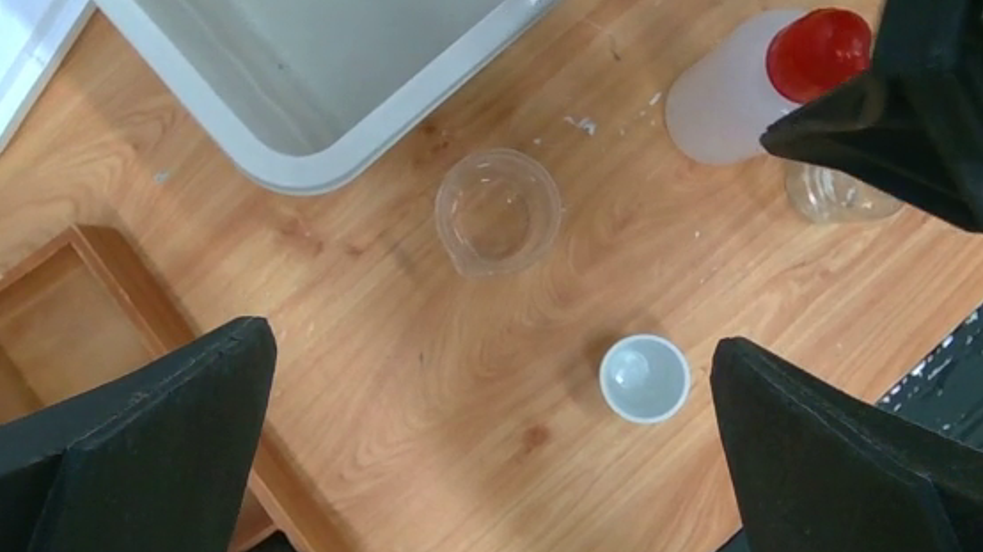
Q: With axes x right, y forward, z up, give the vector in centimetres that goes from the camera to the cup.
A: [8.0, 40.1, -7.0]
